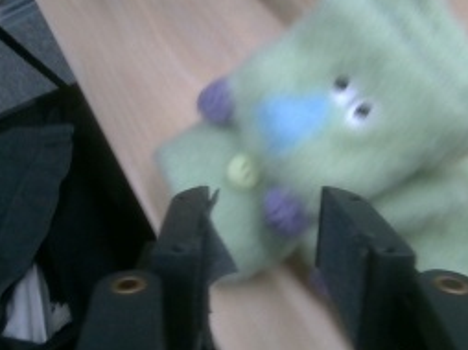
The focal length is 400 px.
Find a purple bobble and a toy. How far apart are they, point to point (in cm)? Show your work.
Purple bobble: pixel (212, 102), depth ≈ 13.6 cm
Toy: pixel (360, 107), depth ≈ 12.1 cm
Difference in the image plane ≈ 4.5 cm
Depth difference = 13.6 − 12.1 = 1.5 cm
Total distance = √(difference in the image plane² + depth difference²) = √(4.5² + 1.5²) = 4.7 cm
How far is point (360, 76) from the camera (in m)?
0.121
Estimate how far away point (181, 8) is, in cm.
21.7
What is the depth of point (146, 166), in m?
0.176
